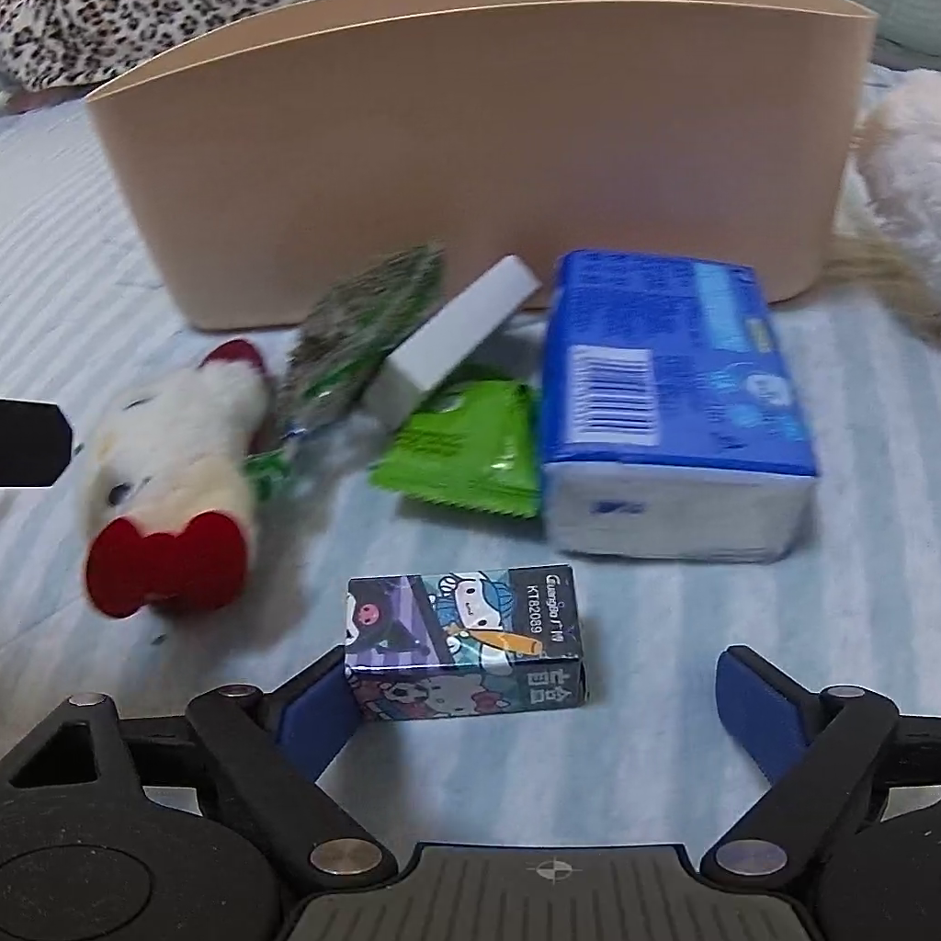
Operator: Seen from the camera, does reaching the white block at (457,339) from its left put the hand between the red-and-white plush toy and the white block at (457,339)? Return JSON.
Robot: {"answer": "yes"}
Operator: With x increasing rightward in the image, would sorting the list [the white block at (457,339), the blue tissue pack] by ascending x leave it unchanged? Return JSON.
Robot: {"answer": "yes"}
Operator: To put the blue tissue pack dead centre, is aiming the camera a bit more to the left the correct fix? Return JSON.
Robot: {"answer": "no"}
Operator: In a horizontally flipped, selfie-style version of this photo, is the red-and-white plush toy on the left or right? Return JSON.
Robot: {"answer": "right"}
